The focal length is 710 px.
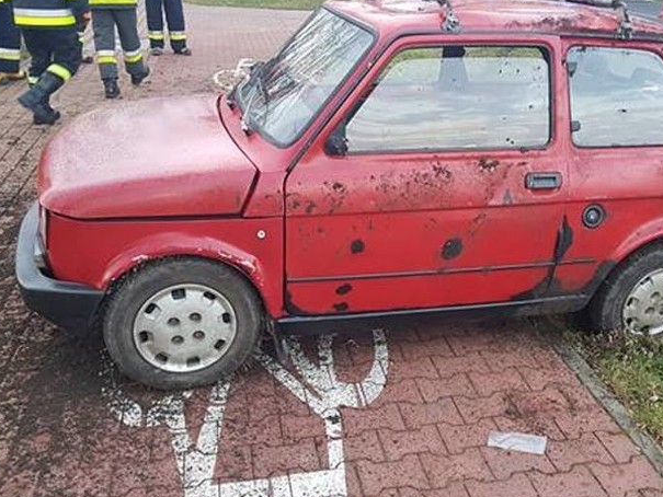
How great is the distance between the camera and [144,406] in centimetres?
332

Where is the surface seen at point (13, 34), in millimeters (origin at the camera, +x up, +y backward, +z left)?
(2554, -8687, 3770)

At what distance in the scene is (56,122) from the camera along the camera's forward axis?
7.23m

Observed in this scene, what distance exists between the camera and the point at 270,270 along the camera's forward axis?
323 centimetres

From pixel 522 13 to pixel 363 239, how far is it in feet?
4.63

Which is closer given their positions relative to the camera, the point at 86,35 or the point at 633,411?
the point at 633,411

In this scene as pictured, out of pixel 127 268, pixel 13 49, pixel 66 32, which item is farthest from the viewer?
pixel 13 49

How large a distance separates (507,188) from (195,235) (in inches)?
56.7

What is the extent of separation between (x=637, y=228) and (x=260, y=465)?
2.17m

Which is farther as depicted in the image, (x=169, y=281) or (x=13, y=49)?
(x=13, y=49)

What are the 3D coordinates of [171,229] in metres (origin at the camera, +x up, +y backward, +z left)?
(0.08, -3.09, 0.68)

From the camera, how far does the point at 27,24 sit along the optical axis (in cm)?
668

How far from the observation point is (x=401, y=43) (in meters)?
3.20

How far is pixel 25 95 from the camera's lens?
6.87 meters

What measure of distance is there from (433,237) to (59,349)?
1949 mm

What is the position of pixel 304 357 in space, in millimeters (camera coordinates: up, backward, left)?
(-558, -3684, 137)

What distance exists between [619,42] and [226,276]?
2226 mm

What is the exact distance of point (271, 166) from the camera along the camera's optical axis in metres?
3.11

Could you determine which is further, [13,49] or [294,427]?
[13,49]

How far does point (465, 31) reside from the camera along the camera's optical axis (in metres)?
3.27

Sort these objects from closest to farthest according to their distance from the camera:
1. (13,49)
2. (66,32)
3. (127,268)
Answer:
(127,268), (66,32), (13,49)

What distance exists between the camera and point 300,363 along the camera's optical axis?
3.63 m

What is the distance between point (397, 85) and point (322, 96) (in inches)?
13.8
